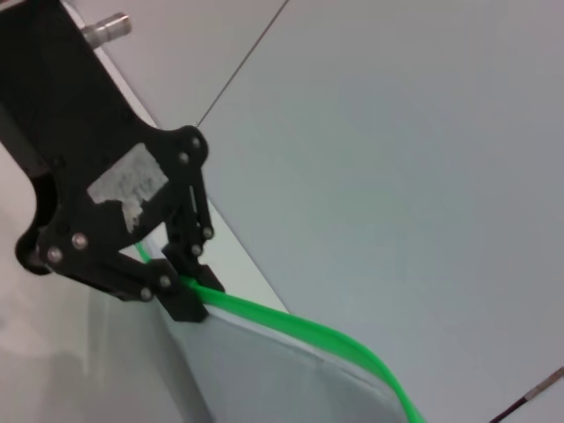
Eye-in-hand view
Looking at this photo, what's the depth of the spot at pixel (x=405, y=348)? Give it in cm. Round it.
In this image, the depth of the spot at pixel (x=405, y=348) is roughly 45 centimeters.
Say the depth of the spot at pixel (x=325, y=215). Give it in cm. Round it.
The distance between the lens and the spot at pixel (x=325, y=215) is 50 centimeters.
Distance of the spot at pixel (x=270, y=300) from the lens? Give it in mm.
The spot at pixel (x=270, y=300) is at a depth of 522 millimeters.
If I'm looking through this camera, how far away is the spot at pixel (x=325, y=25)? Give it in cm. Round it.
The distance between the lens and the spot at pixel (x=325, y=25) is 49 centimeters.
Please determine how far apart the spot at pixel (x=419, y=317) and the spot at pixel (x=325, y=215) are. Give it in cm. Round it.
The distance of the spot at pixel (x=419, y=317) from the spot at pixel (x=325, y=215) is about 13 centimeters.
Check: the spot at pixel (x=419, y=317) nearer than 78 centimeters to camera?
Yes
